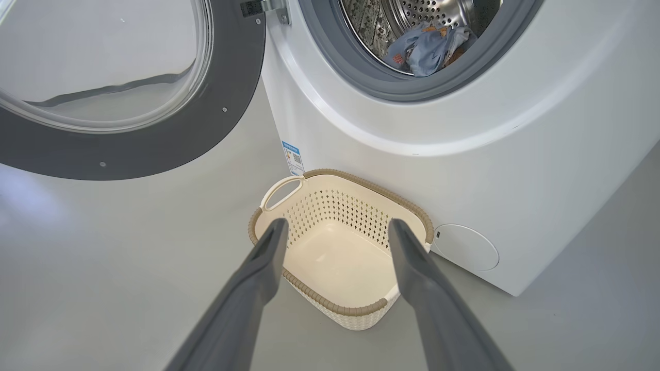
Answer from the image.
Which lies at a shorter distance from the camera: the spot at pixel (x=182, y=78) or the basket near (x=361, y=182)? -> spot at pixel (x=182, y=78)
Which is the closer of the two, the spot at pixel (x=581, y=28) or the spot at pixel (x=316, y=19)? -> spot at pixel (x=581, y=28)
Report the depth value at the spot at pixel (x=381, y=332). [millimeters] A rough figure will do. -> 398
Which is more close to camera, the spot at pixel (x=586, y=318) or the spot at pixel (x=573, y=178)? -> spot at pixel (x=573, y=178)
